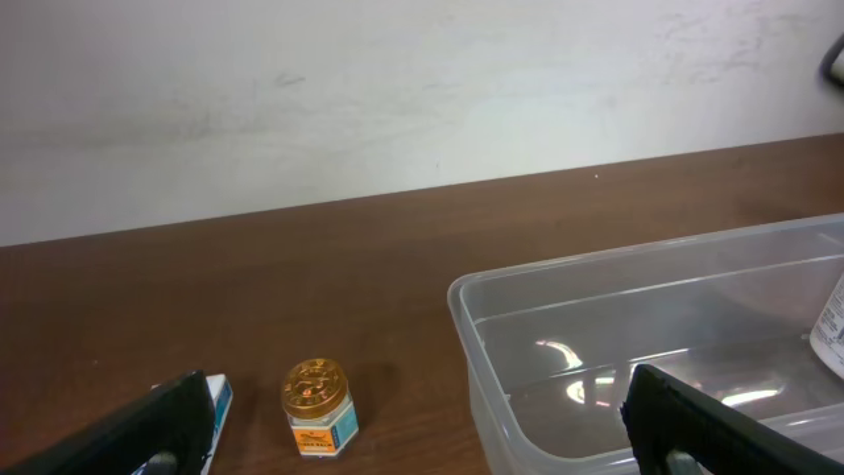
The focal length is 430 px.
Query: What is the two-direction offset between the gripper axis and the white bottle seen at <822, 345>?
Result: 29.0cm to the right, then 13.3cm down.
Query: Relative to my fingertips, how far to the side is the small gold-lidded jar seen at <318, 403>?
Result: 6.0cm to the left.
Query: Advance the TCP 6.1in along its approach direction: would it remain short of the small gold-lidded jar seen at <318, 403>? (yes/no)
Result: No.
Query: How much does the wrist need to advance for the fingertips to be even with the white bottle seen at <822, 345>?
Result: 17.3cm.
